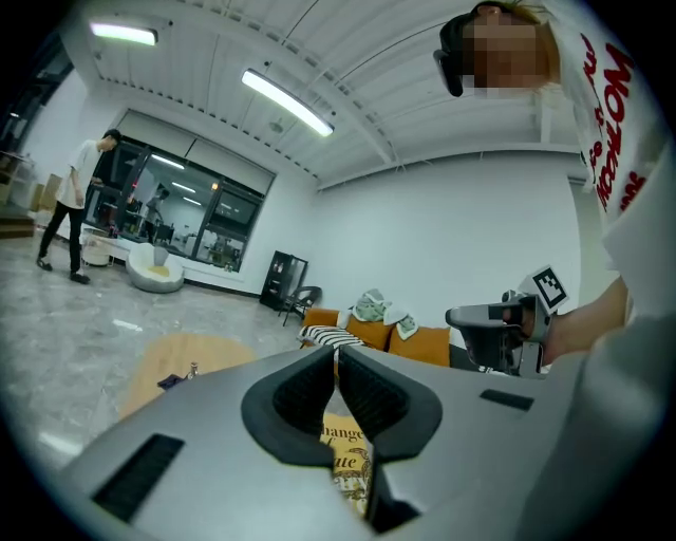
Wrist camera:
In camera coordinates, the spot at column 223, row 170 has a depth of 2.4 m.
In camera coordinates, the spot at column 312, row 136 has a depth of 2.1 m.
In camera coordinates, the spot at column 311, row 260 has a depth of 3.0 m.
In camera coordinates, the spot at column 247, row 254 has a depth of 2.8 m.
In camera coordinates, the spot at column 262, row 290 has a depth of 2.8 m.
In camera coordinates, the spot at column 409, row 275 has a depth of 1.6 m.
